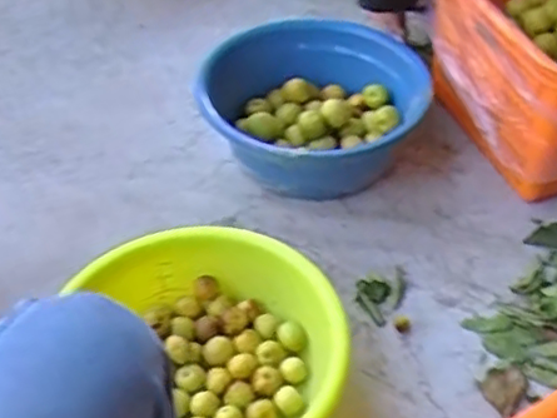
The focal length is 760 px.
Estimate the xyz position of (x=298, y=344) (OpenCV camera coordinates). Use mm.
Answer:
(25, 166, 937)

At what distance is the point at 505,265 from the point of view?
106.6 cm

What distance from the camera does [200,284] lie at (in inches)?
38.36

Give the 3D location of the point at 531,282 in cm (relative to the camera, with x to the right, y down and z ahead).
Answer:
(35.1, 10.2, 103.3)

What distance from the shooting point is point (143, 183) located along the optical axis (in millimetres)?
1174

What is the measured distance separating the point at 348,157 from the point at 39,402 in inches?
29.53

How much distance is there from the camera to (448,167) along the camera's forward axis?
4.003ft

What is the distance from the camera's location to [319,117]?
3.929 feet

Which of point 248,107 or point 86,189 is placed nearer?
point 86,189

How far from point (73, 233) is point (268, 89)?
40.4 cm

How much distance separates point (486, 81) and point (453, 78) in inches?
3.28

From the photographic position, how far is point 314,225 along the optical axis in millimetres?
1160

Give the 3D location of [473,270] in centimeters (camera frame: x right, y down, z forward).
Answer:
(27.4, 8.7, 105.0)

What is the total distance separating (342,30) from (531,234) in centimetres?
46.1

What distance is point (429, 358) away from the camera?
95.9 cm

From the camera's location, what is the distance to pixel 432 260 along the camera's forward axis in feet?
3.428

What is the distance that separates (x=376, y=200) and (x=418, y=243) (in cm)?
10.7

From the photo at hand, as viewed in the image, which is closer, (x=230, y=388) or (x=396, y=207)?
(x=230, y=388)

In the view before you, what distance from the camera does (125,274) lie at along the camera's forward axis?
0.955 meters

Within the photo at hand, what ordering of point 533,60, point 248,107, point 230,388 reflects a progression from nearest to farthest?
point 230,388, point 533,60, point 248,107

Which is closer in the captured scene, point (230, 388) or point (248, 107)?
point (230, 388)

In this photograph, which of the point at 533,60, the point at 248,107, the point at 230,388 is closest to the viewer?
the point at 230,388

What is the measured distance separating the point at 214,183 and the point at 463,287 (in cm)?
40.8
